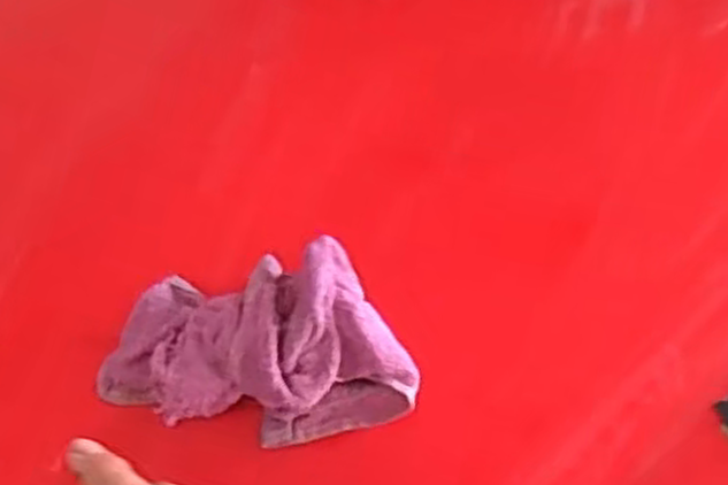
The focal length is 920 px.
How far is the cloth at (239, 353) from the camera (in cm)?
54.5
